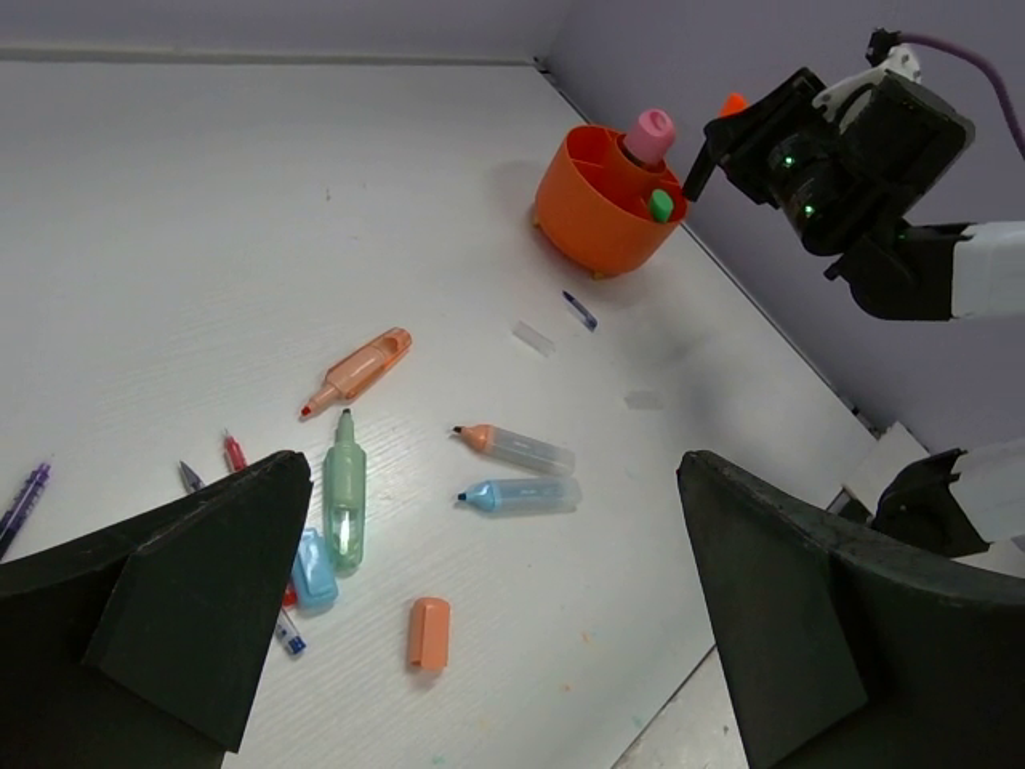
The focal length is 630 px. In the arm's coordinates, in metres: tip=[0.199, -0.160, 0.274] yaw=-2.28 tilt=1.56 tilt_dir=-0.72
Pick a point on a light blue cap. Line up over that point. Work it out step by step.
Light blue cap: at (316, 569)
Going straight down, the gripper lands at: (305, 698)
Gap right in the picture ≈ -0.009 m
Gap up in the picture ≈ 0.066 m
Picture right, in the arm's axes = (cos(yaw), sin(yaw)) = (cos(-2.28), sin(-2.28)) = (-0.651, -0.759)
Picture up, in the arm's axes = (-sin(yaw), cos(yaw)) = (0.759, -0.651)
Move = gap right × picture right + gap up × picture up = -0.009 × (-0.651, -0.759) + 0.066 × (0.759, -0.651) = (0.056, -0.036) m
Target = tip + move = (0.199, -0.160) + (0.056, -0.036) = (0.255, -0.196) m
Length of the move = √(0.056² + (-0.036)²) = 0.067 m
Lined up before moving (within 0.02 m)? 0.067 ≥ 0.02, so no
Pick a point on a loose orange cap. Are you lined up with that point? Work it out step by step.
Loose orange cap: at (426, 632)
Going straight down, the gripper lands at: (305, 698)
Gap right in the picture ≈ 0.062 m
Gap up in the picture ≈ 0.040 m
Picture right, in the arm's axes = (cos(yaw), sin(yaw)) = (cos(-2.28), sin(-2.28)) = (-0.651, -0.759)
Picture up, in the arm's axes = (-sin(yaw), cos(yaw)) = (0.759, -0.651)
Move = gap right × picture right + gap up × picture up = 0.062 × (-0.651, -0.759) + 0.040 × (0.759, -0.651) = (-0.010, -0.073) m
Target = tip + move = (0.199, -0.160) + (-0.010, -0.073) = (0.189, -0.233) m
Length of the move = √((-0.010)² + (-0.073)²) = 0.074 m
Lined up (within 0.02 m)? 0.074 ≥ 0.02, so no
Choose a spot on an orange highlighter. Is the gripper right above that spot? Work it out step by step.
Orange highlighter: at (356, 369)
Going straight down, the gripper lands at: (305, 698)
Gap right in the picture ≈ -0.009 m, ignoring height (the point only appears right of the landing spot because of the viewpoint)
Gap up in the picture ≈ 0.219 m
Picture right, in the arm's axes = (cos(yaw), sin(yaw)) = (cos(-2.28), sin(-2.28)) = (-0.651, -0.759)
Picture up, in the arm's axes = (-sin(yaw), cos(yaw)) = (0.759, -0.651)
Move = gap right × picture right + gap up × picture up = -0.009 × (-0.651, -0.759) + 0.219 × (0.759, -0.651) = (0.172, -0.136) m
Target = tip + move = (0.199, -0.160) + (0.172, -0.136) = (0.371, -0.296) m
Length of the move = √(0.172² + (-0.136)²) = 0.219 m
Lined up (within 0.02 m)? 0.219 ≥ 0.02, so no
